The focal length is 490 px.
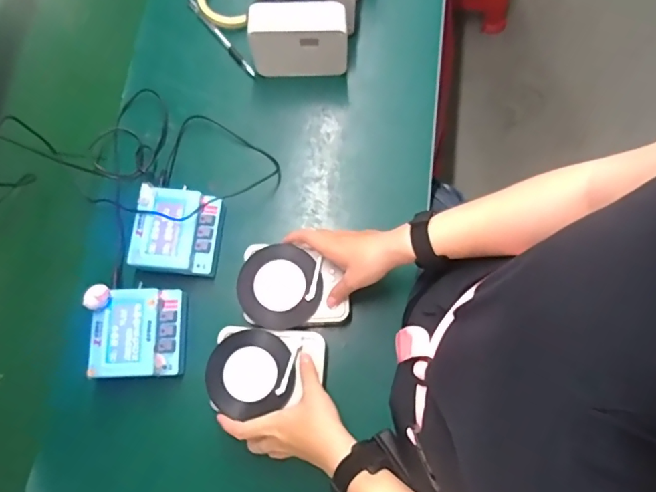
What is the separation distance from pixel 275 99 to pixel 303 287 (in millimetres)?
287

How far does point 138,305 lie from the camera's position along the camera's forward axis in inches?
23.41

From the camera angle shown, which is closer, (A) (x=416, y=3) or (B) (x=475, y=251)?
(B) (x=475, y=251)

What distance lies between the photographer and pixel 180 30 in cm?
72.0

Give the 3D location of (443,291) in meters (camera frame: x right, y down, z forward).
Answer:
(0.114, 0.045, 0.478)

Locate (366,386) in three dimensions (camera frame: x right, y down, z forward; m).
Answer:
(0.050, 0.179, 0.623)

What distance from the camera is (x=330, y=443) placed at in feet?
1.592

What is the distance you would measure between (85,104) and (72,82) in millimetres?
40

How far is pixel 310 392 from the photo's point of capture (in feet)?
1.725

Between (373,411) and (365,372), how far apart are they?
0.160 feet

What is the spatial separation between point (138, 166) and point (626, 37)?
65.54 inches

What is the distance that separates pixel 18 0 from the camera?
0.803 metres

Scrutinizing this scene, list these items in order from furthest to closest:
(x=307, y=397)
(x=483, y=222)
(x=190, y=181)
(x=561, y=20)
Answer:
(x=561, y=20)
(x=190, y=181)
(x=307, y=397)
(x=483, y=222)

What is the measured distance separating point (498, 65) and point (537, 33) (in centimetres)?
15.6

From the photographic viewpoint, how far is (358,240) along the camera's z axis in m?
0.543

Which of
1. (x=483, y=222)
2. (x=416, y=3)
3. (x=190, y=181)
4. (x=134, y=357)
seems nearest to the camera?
(x=483, y=222)

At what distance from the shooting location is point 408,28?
0.775 metres

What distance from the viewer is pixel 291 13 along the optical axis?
61.9 centimetres

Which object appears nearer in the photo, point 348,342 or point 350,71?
point 348,342

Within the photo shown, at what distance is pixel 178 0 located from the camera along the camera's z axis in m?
0.733

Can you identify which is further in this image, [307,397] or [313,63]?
[313,63]

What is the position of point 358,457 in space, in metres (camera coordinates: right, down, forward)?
(0.029, 0.202, 0.465)

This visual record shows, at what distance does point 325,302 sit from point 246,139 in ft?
0.856
